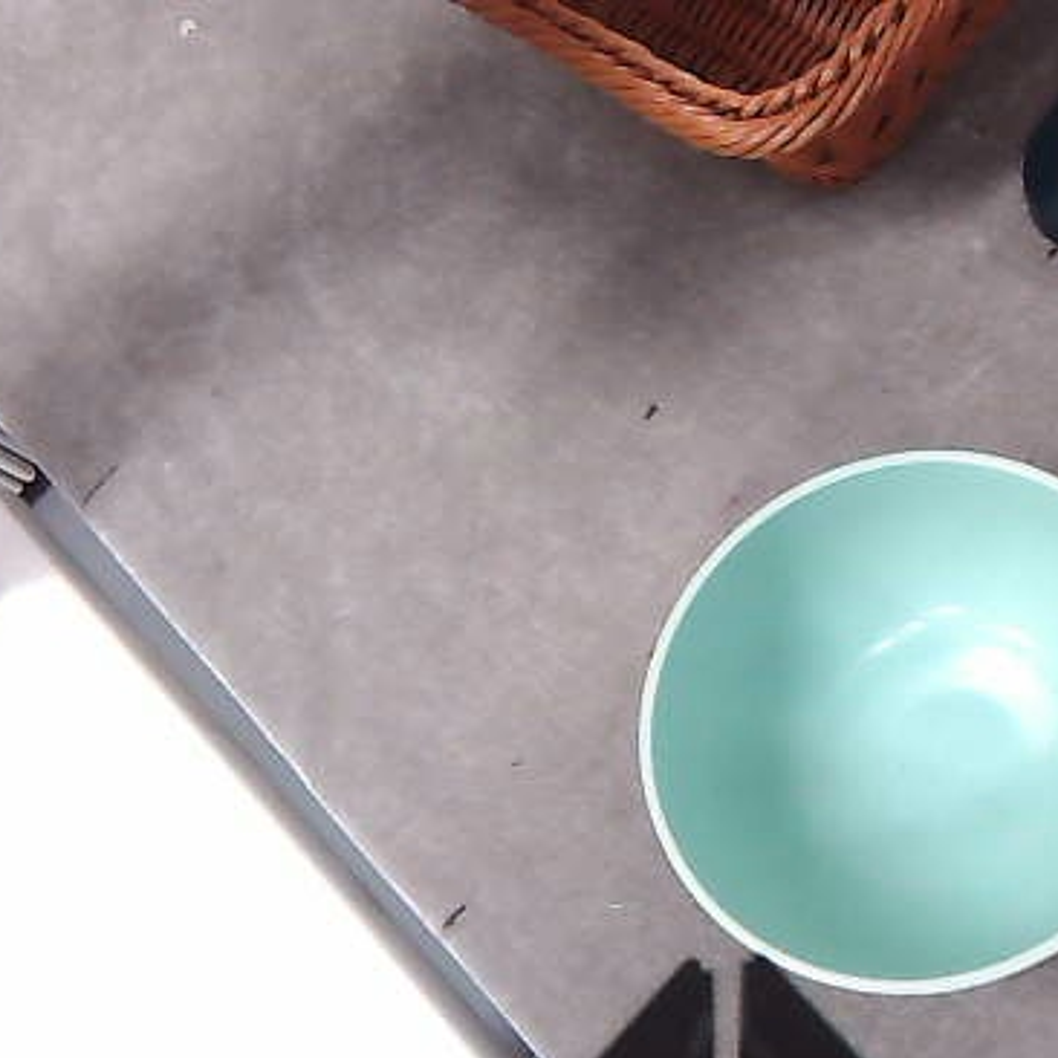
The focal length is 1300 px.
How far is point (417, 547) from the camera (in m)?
0.406
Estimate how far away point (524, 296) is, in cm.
42.1
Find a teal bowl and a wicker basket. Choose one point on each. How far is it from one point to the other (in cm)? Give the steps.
Teal bowl: at (917, 721), depth ≈ 33.1 cm
Wicker basket: at (816, 88), depth ≈ 32.6 cm
Offset across the image ≈ 16.0 cm
Depth offset = 33.1 - 32.6 = 0.5 cm
Distance = sqrt(offset across the image^2 + depth offset^2) = sqrt(16.0^2 + 0.5^2) = 16.0 cm
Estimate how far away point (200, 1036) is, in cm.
37.9
